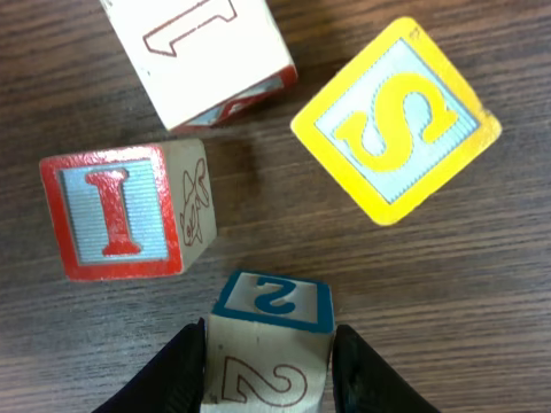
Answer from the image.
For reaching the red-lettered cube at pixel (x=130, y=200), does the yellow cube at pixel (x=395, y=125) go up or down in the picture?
down

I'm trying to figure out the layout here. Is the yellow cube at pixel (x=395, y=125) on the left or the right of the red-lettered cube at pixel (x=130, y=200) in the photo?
right

